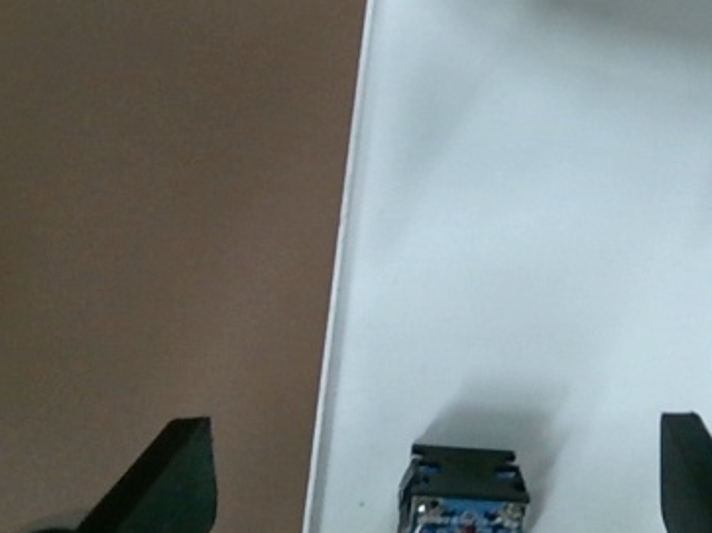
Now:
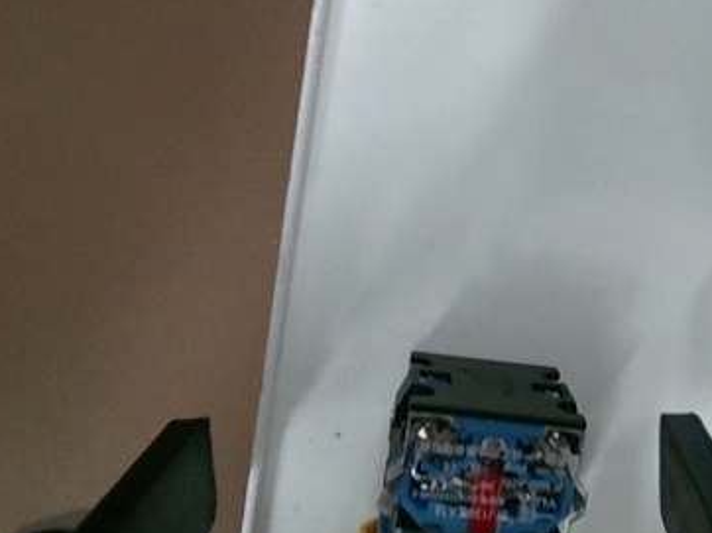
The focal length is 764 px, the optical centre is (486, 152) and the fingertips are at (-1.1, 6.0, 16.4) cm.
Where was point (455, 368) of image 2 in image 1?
[442, 458]
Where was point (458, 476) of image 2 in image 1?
out of view
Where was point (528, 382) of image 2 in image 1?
[492, 467]
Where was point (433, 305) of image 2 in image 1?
[426, 413]
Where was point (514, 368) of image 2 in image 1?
[483, 454]
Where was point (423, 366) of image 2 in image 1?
[421, 457]
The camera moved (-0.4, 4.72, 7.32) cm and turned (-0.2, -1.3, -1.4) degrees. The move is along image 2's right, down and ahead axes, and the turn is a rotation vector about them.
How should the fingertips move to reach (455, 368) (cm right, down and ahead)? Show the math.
Match in image 1: (442, 458)
Lens distortion: small
With the camera's turn undone = (442, 458) rotated by (0.2, 1.3, 1.4) degrees = (452, 454)
Shift in y = 454 - 368 = 86 px
Pixels from centre = 454 - 152 = 302 px
Depth = (focal length × move down - pixels from centre × move ahead) / shift = (764 × 4.72 - 302 × 7.32) / 86 = (3606.08 - 2210.64) / 86 = 1395.44 / 86 = 16.2 cm
Right of the camera = (x - centre x) × depth / focal length = (455 - 486) × 16.2 / 764 = -0.7 cm
Down from the camera = (y - centre y) × depth / focal length = (368 - 152) × 16.2 / 764 = 4.6 cm
From the fingertips = (right, down, depth) - fingertips = (-0.7, 4.6, 16.2) - (-1.1, 6.0, 16.4) = (0.4, -1.4, -0.2) cm
Between the fingers? maybe
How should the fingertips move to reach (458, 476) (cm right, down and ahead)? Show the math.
Match in image 1: out of view, so can't triangulate
Estimated depth ≈ 13.7 cm
Right of the camera = (x - centre x) × depth / focal length = (458 - 486) × 13.7 / 764 = -0.5 cm
Down from the camera = (y - centre y) × depth / focal length = (476 - 152) × 13.7 / 764 = 5.8 cm
From the fingertips = (right, down, depth) - fingertips = (-0.5, 5.8, 13.7) - (-1.1, 6.0, 16.4) = (0.6, -0.2, -2.7) cm
Between the fingers? maybe
